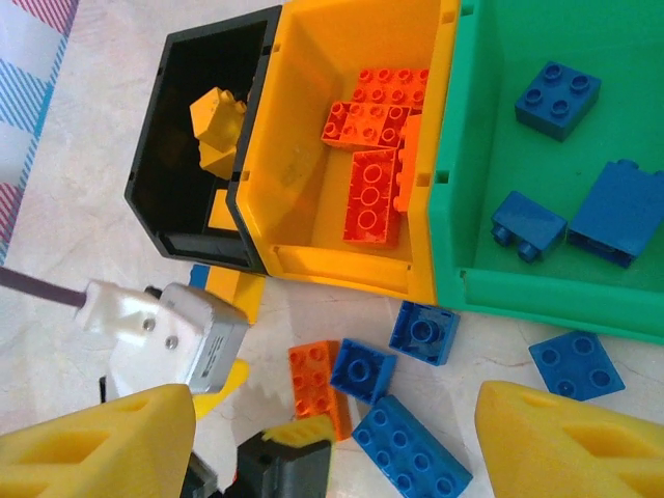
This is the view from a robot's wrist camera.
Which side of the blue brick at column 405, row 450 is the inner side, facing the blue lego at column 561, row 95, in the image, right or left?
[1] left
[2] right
[2]
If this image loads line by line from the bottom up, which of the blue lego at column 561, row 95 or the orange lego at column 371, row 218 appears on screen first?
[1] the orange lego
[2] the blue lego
[1]
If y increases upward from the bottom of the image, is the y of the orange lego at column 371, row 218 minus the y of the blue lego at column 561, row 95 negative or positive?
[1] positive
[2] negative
[2]
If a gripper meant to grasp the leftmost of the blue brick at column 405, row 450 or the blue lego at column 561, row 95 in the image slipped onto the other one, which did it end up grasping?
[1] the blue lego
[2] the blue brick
[1]
